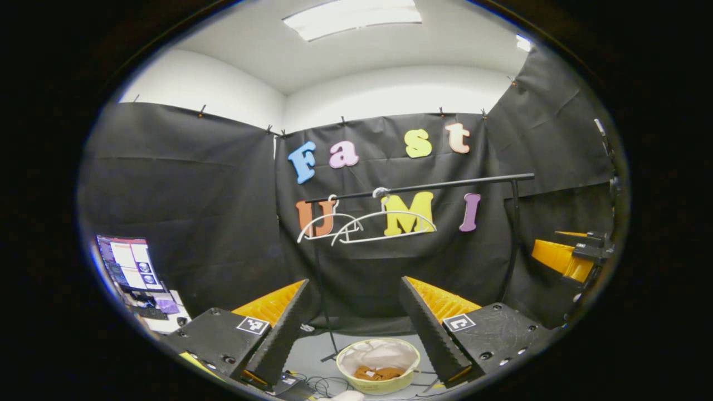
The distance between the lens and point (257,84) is 141.1 centimeters.
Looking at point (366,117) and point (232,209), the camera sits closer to point (232,209).
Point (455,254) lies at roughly 97.0 centimeters from the camera.
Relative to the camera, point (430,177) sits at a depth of 104.5 centimeters.
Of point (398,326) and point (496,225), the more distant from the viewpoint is point (398,326).
